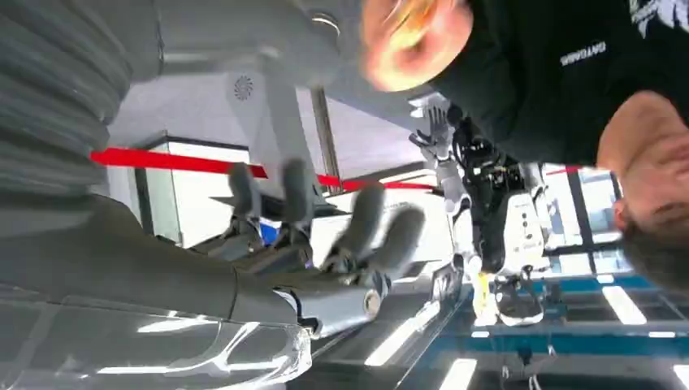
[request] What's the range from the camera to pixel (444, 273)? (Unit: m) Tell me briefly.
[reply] 5.32m or so.
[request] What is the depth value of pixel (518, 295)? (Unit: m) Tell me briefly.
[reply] Maybe 1.85m.
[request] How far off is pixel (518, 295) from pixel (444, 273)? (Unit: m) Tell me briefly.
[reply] approx 3.57m
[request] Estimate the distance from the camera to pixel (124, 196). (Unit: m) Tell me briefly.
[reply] About 3.46m from the camera.
